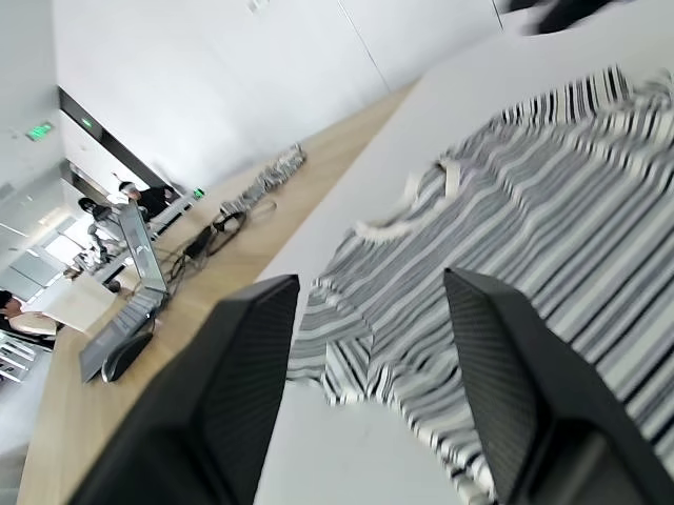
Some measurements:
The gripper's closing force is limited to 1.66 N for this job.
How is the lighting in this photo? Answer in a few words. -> Bright, with washed-out whites
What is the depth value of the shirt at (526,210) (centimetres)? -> approx. 28.6 cm
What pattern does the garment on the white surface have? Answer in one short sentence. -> It has dark and light stripes.
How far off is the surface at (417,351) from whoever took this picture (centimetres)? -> approx. 25.3 cm
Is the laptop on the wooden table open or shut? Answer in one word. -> Open
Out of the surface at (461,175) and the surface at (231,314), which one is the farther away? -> the surface at (461,175)
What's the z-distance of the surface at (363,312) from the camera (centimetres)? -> approx. 32.4 cm
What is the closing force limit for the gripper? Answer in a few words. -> 1.66 N
